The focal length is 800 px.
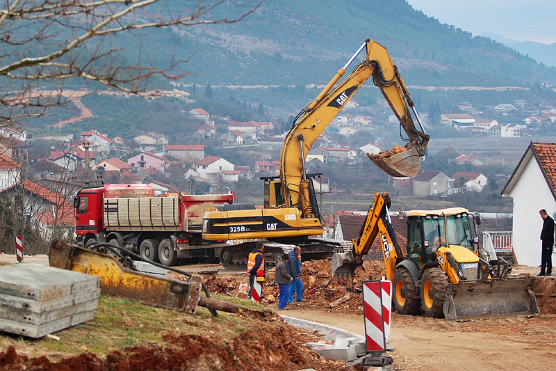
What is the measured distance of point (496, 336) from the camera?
13.7 meters

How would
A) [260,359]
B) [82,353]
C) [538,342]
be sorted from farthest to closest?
1. [538,342]
2. [260,359]
3. [82,353]

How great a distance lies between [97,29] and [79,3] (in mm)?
381

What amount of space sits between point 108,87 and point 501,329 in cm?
911

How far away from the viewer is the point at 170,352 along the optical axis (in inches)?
335

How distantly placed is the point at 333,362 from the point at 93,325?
139 inches

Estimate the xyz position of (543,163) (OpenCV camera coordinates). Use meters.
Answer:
(10.81, -0.89, 32.59)

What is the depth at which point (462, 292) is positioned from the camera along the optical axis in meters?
15.5

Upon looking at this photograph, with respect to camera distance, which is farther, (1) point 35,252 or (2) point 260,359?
(1) point 35,252

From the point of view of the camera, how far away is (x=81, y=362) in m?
7.64

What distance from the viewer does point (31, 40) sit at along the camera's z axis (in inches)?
348

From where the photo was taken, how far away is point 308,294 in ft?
65.2

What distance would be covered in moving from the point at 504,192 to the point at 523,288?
841 inches

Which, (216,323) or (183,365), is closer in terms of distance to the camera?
(183,365)

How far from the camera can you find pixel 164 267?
1093 centimetres

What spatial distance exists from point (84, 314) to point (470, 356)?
19.5 feet

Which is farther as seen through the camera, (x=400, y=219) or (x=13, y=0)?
(x=400, y=219)

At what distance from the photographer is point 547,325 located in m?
14.4

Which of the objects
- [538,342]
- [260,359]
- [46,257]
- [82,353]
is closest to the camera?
[82,353]

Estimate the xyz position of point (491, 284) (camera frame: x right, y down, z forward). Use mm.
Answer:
(4165, 1928, 15562)

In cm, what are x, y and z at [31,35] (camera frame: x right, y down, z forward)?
(-361, -220, 1172)

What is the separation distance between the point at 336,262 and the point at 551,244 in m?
5.34

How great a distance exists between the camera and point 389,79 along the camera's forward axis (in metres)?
24.2
